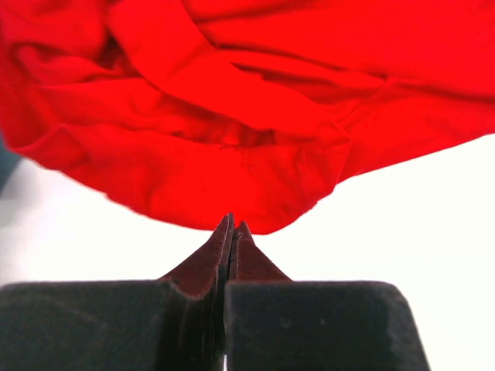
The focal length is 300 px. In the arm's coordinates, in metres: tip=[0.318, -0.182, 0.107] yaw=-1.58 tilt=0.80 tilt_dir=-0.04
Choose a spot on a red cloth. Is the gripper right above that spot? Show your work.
Red cloth: pixel (202, 141)
Going straight down, the gripper lands at: (238, 207)
Error right in the picture ≈ -0.027 m
Error up in the picture ≈ 0.049 m
Picture right, in the arm's axes = (cos(yaw), sin(yaw)) = (cos(-1.58), sin(-1.58)) = (-0.009, -1.000)
Picture up, in the arm's axes = (-sin(yaw), cos(yaw)) = (1.000, -0.009)
Move = error right * picture right + error up * picture up = -0.027 * (-0.009, -1.000) + 0.049 * (1.000, -0.009) = (0.049, 0.027) m
New position = tip + move = (0.318, -0.182) + (0.049, 0.027) = (0.367, -0.155) m
Length of the move = sqrt(0.049^2 + 0.027^2) = 0.056 m
Lined up (within 0.02 m)? 0.056 >= 0.02, so no
